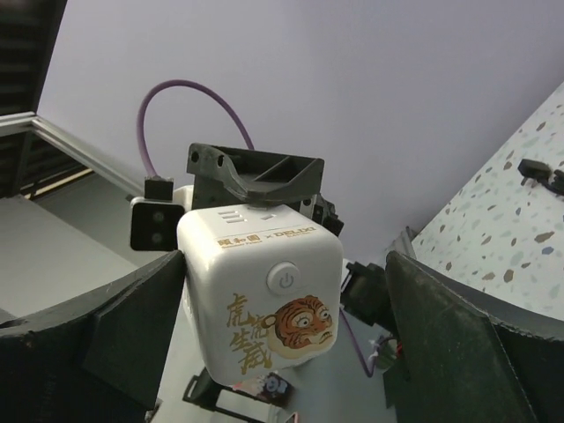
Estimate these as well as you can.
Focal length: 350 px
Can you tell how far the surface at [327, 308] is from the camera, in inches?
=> 5.4 inches
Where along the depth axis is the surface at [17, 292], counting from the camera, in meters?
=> 2.882 meters
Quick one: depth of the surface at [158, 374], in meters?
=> 0.118 meters
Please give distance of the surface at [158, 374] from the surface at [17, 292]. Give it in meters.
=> 3.607 meters
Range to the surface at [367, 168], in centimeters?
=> 78.5 centimeters
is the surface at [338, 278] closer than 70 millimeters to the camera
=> Nope
